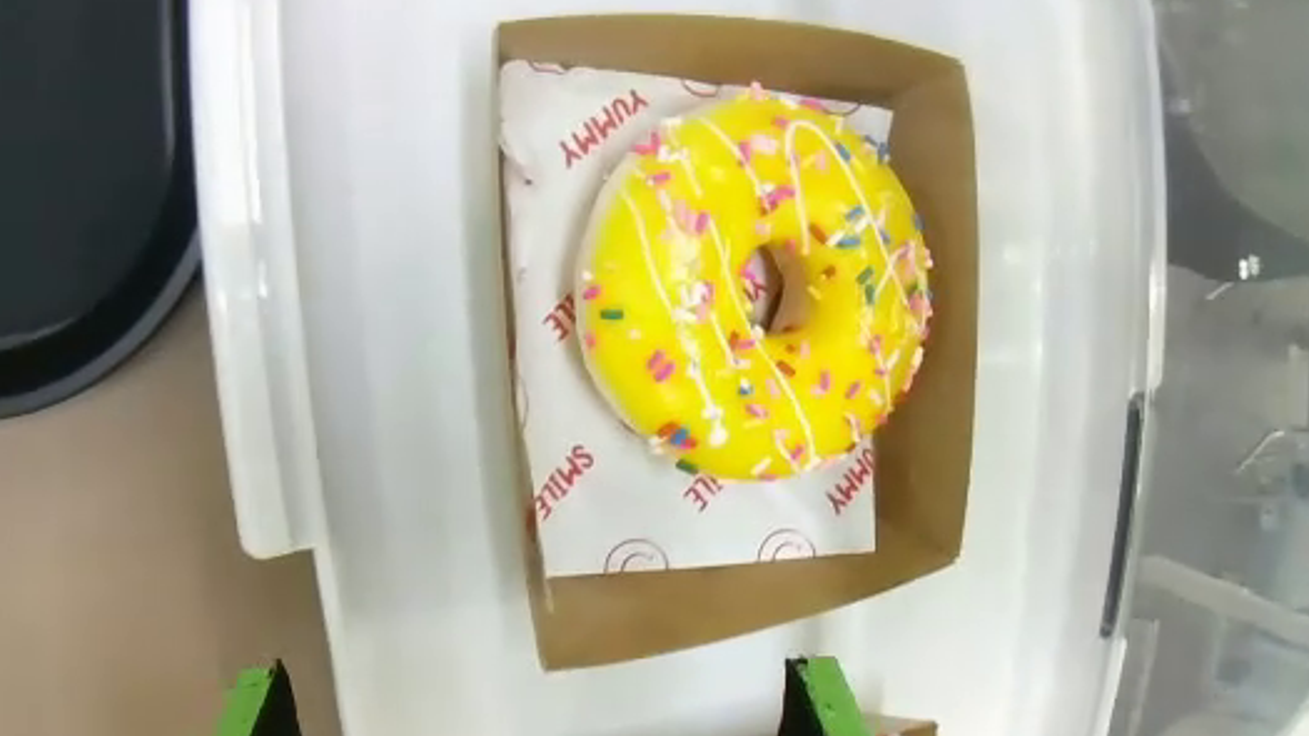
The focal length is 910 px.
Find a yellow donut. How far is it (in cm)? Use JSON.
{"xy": [736, 397], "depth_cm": 19.7}
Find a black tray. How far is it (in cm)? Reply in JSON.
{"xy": [1, 205], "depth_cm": 18.8}
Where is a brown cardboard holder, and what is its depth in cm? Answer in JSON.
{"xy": [627, 614], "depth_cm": 21.1}
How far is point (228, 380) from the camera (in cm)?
17.5
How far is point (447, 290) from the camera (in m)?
0.206
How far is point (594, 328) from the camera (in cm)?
19.8
